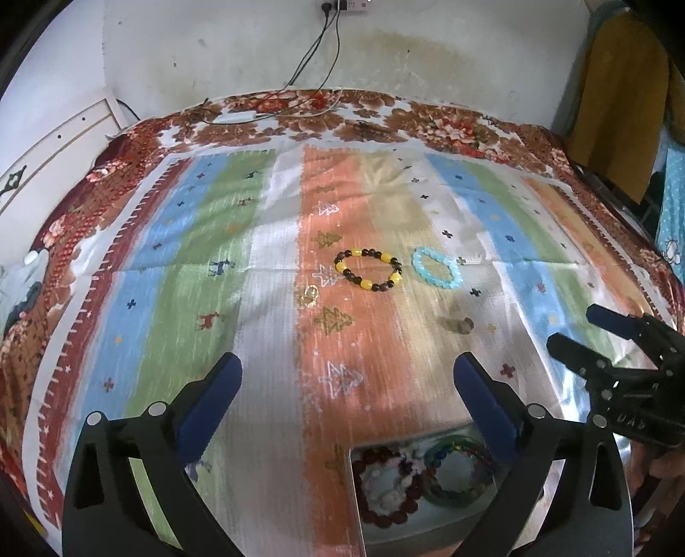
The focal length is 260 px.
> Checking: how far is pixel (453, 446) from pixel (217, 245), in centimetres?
37.9
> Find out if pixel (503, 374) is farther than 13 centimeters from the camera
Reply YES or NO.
YES.
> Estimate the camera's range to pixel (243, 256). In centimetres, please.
33.3
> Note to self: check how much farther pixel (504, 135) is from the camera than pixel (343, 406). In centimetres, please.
56.1
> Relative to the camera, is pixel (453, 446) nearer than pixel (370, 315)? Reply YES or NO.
YES.
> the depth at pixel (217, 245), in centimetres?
34.2
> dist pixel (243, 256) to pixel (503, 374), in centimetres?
35.7
